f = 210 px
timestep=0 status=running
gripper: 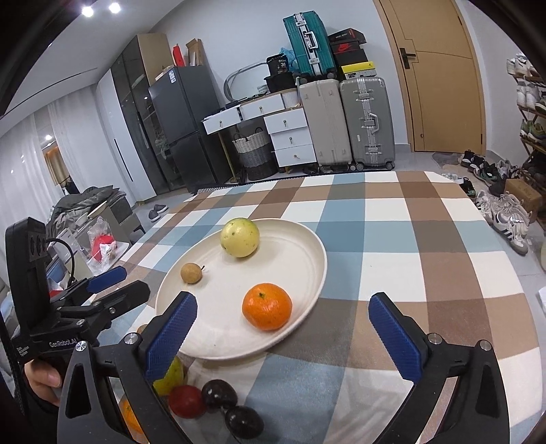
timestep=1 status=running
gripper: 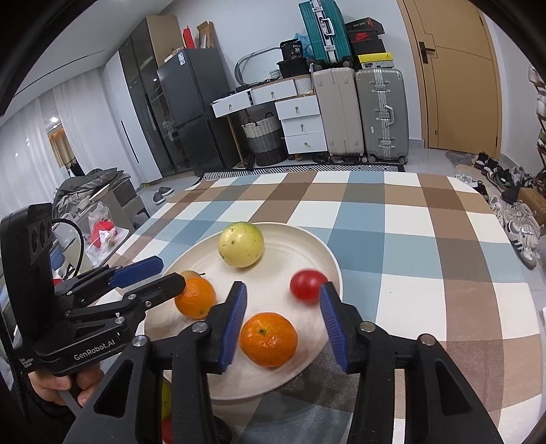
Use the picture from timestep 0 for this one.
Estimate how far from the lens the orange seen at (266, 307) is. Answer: Roughly 17.2 centimeters.
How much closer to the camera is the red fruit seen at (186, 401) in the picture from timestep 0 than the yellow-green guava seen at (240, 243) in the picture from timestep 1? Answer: 10.9 centimeters.
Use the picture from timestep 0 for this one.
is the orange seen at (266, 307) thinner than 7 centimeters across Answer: Yes.
